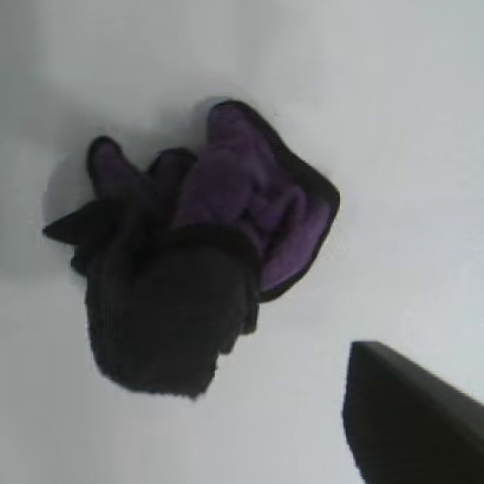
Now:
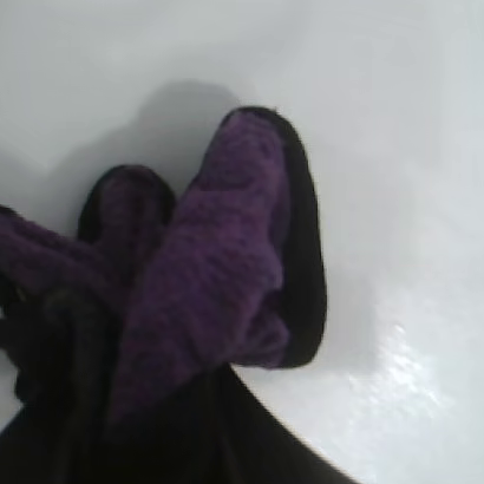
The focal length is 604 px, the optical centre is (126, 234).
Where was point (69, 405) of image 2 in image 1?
on the gripper
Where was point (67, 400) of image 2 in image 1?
on the gripper
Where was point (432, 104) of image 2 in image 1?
out of view
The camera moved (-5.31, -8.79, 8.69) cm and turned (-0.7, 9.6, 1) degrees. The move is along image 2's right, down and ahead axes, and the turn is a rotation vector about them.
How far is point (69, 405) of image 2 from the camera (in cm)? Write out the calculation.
In image 1: it moves with the camera, so can't triangulate
Depth ≈ 9.3 cm
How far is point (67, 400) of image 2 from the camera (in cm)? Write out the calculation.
In image 1: it moves with the camera, so can't triangulate
Depth ≈ 9.4 cm
